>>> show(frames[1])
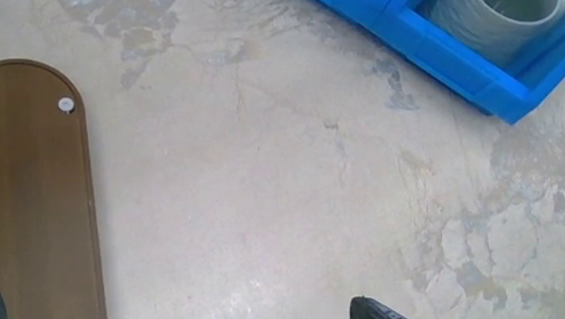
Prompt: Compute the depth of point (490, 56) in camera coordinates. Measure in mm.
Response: 542

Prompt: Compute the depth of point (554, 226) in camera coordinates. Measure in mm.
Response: 543

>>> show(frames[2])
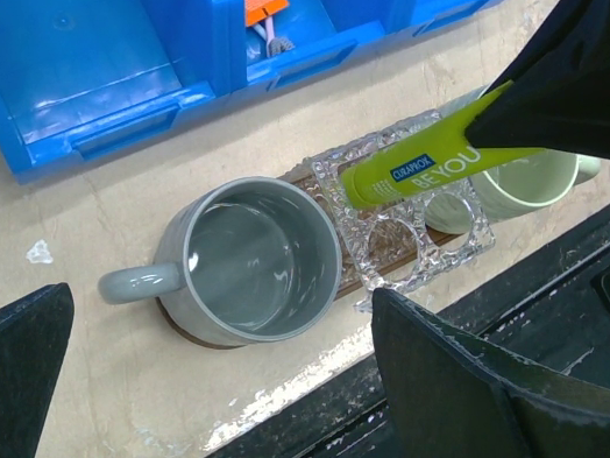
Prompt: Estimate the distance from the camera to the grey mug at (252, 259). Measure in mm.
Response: 349

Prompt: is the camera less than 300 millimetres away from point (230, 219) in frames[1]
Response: nope

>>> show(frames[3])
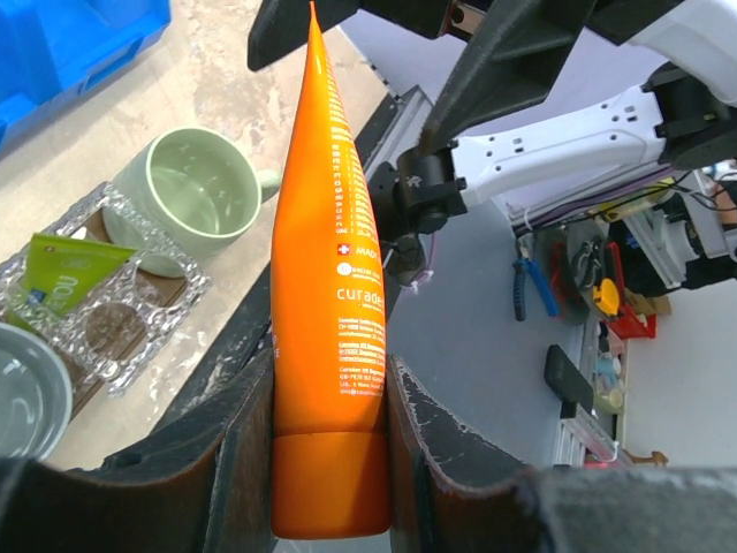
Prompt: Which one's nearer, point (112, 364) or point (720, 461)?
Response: point (112, 364)

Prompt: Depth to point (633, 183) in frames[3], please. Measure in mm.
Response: 760

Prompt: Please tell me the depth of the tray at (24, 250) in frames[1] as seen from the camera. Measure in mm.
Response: 369

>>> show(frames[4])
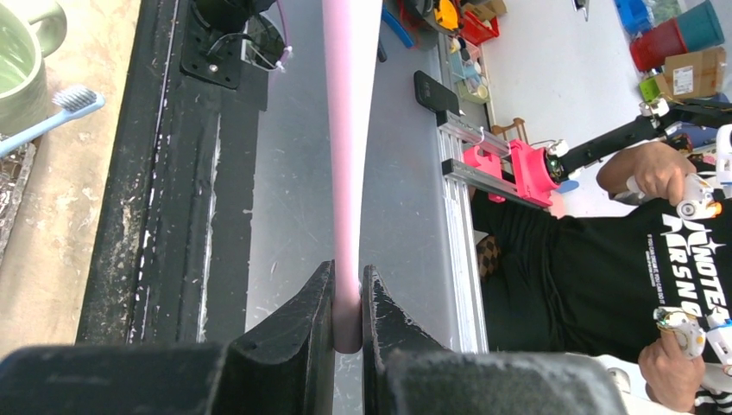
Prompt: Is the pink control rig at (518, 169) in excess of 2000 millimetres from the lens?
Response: nope

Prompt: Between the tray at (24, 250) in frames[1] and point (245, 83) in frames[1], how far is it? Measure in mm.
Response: 238

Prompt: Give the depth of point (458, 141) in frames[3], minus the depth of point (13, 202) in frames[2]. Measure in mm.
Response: 207

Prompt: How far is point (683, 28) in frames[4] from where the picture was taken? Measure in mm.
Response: 1995

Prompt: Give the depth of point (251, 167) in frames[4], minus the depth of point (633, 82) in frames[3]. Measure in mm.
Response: -206

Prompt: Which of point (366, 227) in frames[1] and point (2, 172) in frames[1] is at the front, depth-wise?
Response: point (2, 172) in frames[1]

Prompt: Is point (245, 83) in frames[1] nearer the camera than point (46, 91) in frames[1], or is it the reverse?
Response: point (46, 91) in frames[1]

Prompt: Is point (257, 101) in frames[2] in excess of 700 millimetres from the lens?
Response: nope

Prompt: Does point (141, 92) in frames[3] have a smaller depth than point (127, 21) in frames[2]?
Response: nope

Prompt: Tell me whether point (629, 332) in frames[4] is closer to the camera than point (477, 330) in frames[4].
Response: nope

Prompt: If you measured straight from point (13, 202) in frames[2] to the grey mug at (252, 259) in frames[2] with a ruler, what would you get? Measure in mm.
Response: 172

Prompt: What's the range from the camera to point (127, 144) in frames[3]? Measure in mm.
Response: 454

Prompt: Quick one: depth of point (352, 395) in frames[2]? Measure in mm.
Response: 409

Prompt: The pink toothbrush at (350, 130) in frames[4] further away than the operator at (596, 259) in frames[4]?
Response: nope

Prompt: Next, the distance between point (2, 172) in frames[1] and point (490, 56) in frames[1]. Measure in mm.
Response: 420

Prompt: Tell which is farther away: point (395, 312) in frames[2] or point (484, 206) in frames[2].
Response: point (484, 206) in frames[2]

